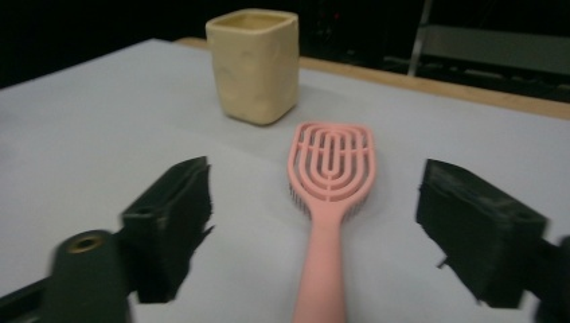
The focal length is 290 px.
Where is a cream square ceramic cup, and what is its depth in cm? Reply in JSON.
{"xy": [254, 34], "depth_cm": 28.0}
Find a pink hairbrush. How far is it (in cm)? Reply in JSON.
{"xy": [331, 164], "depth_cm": 25.2}
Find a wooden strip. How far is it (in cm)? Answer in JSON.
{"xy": [541, 106], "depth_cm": 40.4}
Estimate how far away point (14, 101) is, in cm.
43.6
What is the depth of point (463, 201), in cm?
7.4
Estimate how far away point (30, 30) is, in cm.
62.9
